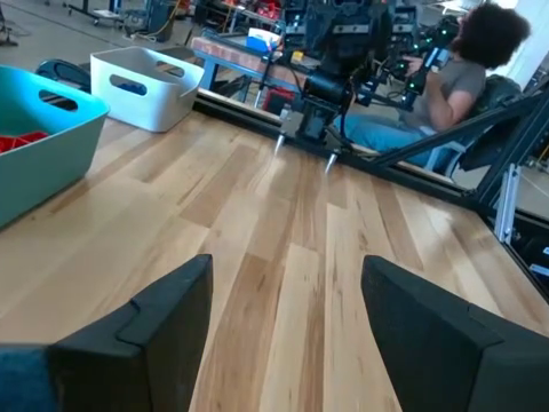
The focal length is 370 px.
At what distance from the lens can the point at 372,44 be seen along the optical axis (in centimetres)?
53.8

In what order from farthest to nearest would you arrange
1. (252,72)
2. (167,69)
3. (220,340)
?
1. (252,72)
2. (167,69)
3. (220,340)

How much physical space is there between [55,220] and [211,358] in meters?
0.19

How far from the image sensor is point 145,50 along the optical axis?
26.45 inches

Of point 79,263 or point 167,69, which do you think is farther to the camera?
point 167,69

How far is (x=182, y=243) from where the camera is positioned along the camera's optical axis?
35.4 centimetres

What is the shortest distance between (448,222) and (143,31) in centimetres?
468.1

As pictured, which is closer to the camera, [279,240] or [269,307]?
[269,307]

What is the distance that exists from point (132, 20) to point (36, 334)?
5126 millimetres

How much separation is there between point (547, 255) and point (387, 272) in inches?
32.96

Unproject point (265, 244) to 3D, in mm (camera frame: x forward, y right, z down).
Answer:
(399, -10, 41)

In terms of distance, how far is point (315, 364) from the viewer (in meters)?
0.28

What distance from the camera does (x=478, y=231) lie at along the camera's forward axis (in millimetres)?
648

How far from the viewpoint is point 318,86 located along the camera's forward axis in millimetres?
675

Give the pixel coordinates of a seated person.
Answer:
(454, 74)

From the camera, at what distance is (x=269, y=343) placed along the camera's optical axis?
0.28 meters

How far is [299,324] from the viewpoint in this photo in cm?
31.1

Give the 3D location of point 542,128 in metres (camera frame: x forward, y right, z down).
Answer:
(0.654, 0.464, -0.134)
